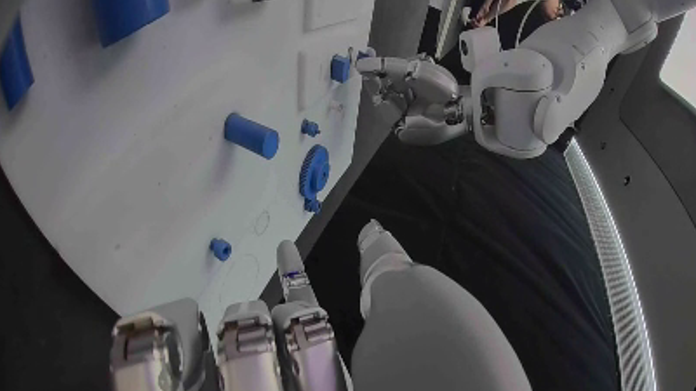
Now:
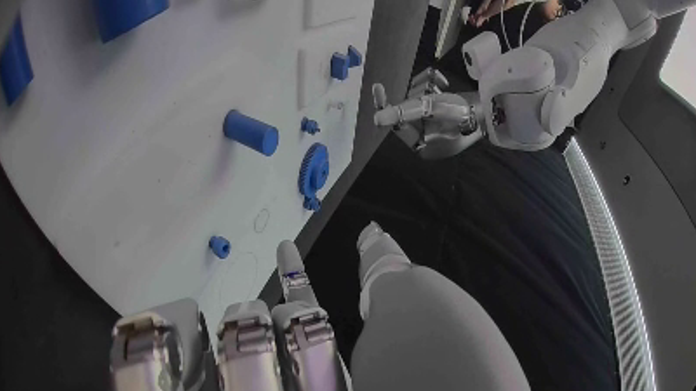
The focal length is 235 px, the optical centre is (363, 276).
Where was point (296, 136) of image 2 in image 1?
[297, 138]
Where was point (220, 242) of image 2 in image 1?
[220, 244]
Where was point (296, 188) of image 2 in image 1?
[296, 190]
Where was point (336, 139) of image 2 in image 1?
[336, 141]
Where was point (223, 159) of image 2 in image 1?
[224, 161]
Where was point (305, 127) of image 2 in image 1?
[305, 130]
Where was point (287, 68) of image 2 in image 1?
[288, 71]
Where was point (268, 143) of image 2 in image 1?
[269, 146]
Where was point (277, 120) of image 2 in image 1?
[277, 123]
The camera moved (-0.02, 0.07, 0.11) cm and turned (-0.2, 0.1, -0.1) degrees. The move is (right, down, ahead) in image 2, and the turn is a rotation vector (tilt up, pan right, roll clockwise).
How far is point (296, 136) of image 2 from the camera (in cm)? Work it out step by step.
In image 1: (297, 138)
Lens distortion: too large to triangulate
Depth ≈ 23.2 cm
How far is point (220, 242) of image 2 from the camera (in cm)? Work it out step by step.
In image 1: (220, 244)
Lens distortion: too large to triangulate
Depth ≈ 15.6 cm
